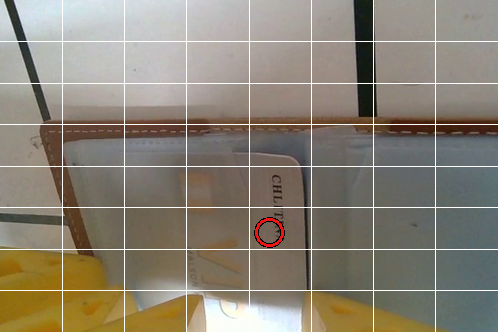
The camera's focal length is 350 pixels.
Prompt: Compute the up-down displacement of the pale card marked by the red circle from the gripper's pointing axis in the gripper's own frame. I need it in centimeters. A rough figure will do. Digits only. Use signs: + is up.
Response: 2

